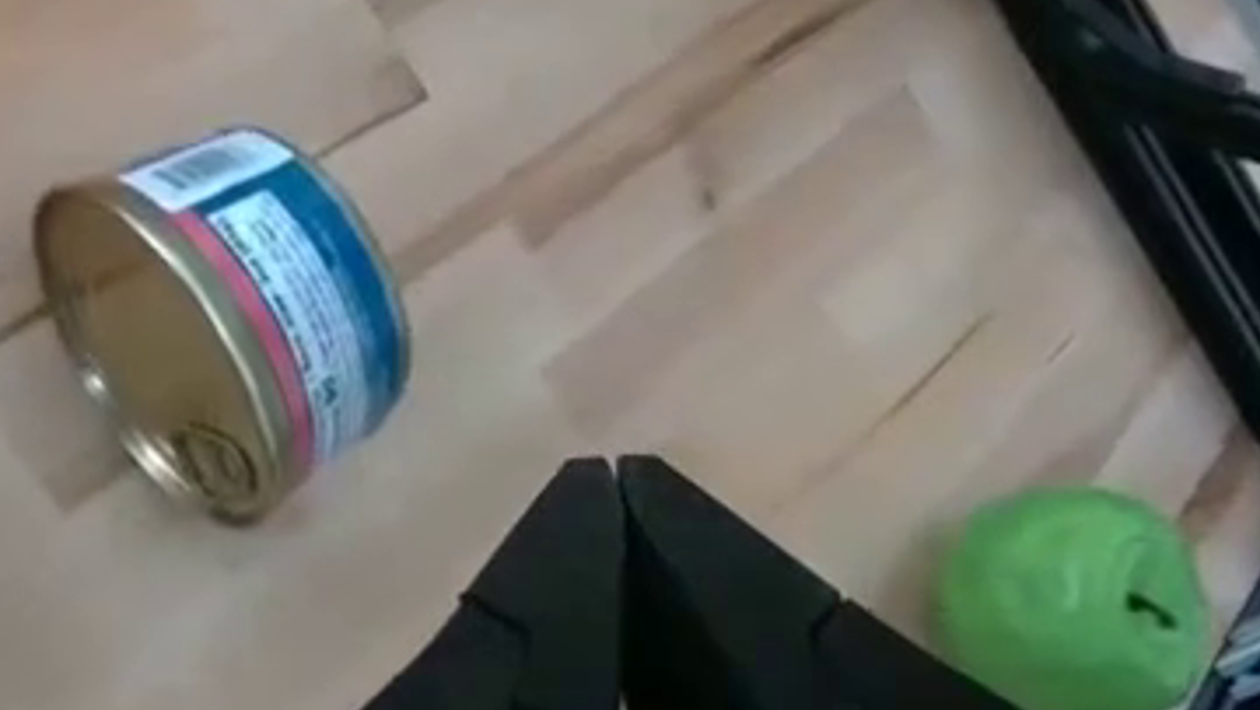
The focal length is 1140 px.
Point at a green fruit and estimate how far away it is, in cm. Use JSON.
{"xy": [1076, 617], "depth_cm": 34.8}
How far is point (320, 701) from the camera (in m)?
0.293
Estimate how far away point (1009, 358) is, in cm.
45.4
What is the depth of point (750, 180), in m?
0.408
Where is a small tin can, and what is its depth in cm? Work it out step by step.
Location: (218, 288)
Endpoints: (152, 159), (310, 475)
Span in pixels = √((310 − 152)² + (475 − 159)²) = 353 px
True span ≈ 7.3 cm
Distance = focal length × true span / span in pixels = 1140 × 7.3 / 353 = 23.6 cm
